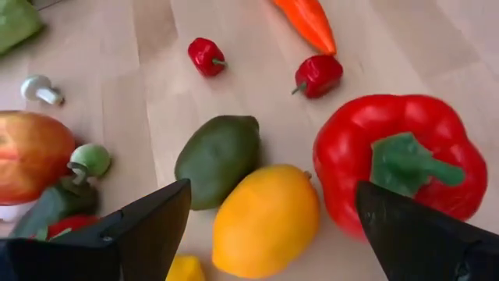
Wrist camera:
What would the coordinates of the yellow lemon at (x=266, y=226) be in the camera's reference frame (x right, y down, z forward), in centimeters?
Answer:
(0.8, 4.6, 13.9)
